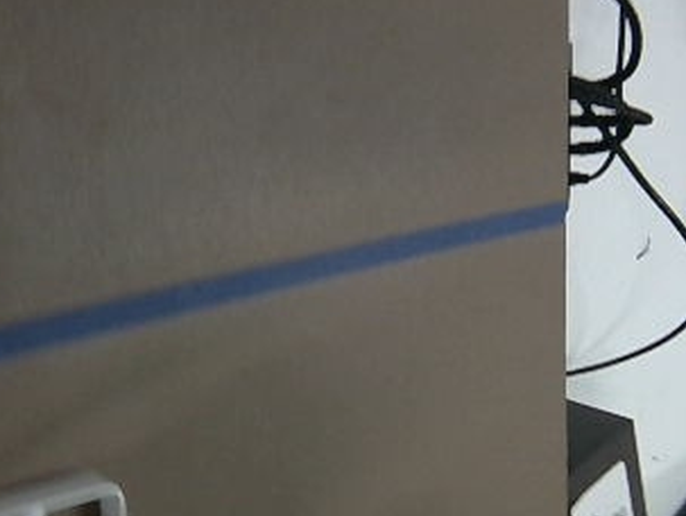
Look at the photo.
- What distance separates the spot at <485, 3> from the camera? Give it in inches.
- 15.8 inches.
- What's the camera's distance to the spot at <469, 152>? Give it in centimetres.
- 40.8 centimetres.
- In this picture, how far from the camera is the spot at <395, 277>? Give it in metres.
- 0.392 metres.
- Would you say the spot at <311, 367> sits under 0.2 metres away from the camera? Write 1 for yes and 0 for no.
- 0
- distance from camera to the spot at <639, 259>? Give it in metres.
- 0.670 metres.
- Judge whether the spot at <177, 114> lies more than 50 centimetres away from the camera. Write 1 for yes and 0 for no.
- 0
